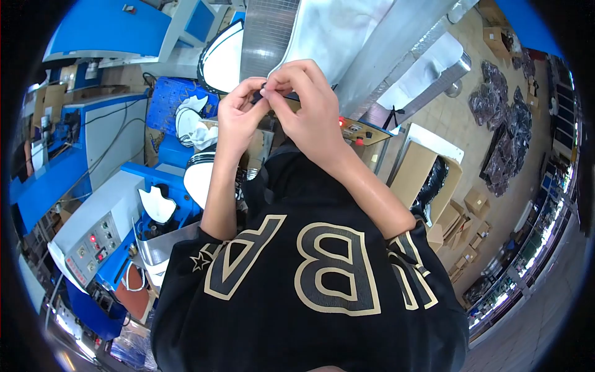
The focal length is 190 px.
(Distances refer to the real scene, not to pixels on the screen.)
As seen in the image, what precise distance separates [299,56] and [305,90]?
0.120 m

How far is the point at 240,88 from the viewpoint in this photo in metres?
0.238

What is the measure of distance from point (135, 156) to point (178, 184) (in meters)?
0.974

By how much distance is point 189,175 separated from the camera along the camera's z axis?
1.841ft

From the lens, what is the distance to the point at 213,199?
0.317 metres

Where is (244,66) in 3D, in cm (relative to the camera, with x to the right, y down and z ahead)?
(-13.8, -30.1, 37.5)

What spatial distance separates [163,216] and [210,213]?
0.639m

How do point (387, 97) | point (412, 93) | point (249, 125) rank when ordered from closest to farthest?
point (249, 125)
point (412, 93)
point (387, 97)

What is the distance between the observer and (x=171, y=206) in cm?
72.4

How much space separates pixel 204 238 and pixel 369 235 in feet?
0.973

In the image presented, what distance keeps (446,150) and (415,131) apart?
30.5 centimetres

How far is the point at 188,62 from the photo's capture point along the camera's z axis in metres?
0.935

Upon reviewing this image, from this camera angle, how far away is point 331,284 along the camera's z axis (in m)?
0.200

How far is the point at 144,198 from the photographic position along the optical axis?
2.176ft

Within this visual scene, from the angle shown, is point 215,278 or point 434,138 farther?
point 434,138

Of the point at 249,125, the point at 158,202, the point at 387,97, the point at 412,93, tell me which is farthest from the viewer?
the point at 158,202

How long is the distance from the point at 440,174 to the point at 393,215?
837 mm

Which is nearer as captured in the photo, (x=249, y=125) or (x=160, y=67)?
(x=249, y=125)

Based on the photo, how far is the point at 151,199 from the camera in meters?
0.671

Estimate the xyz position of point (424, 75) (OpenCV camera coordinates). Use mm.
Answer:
(277, -257, 301)

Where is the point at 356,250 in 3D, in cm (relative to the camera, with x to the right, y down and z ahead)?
(8.2, 8.9, 26.4)

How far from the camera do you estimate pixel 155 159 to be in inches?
59.65

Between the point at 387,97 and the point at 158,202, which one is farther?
the point at 158,202
